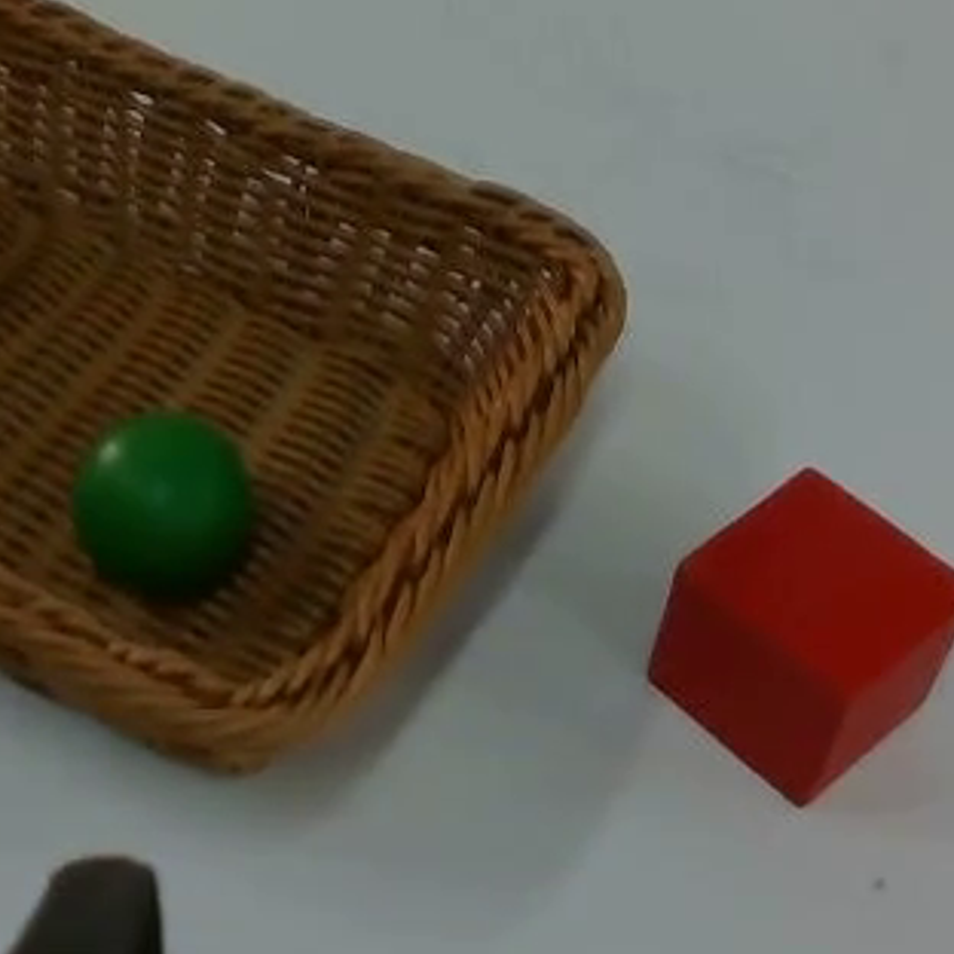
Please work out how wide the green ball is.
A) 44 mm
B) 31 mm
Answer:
A
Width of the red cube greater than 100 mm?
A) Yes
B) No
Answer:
B
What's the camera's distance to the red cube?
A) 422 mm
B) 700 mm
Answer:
A
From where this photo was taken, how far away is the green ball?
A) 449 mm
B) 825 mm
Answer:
A
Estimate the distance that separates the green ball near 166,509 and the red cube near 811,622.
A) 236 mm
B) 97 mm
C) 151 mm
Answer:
C
